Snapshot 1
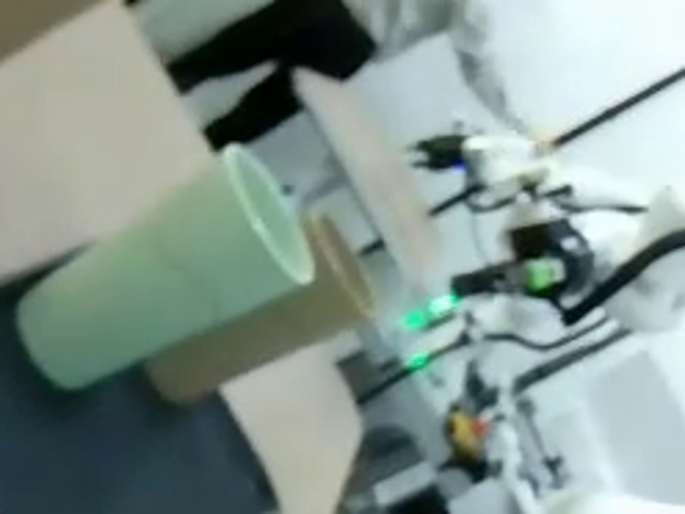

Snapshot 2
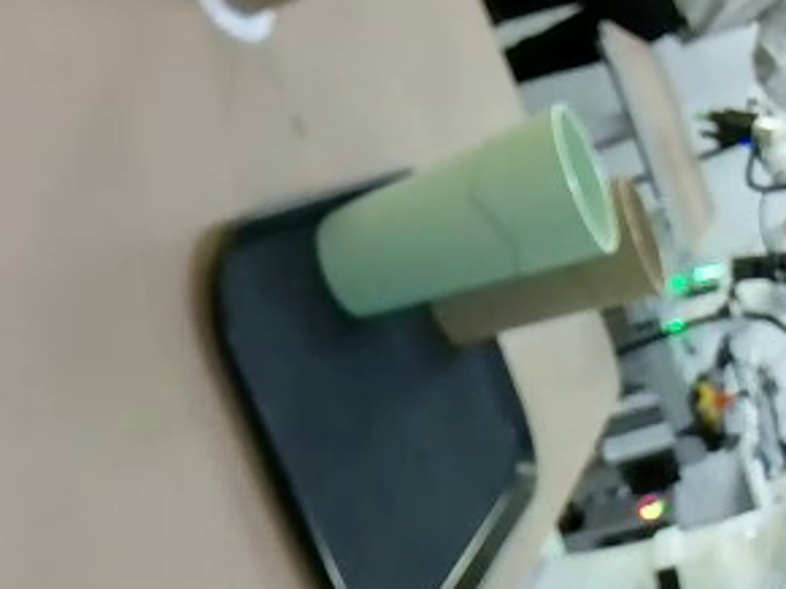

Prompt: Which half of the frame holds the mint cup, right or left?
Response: right

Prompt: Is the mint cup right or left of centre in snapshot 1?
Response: left

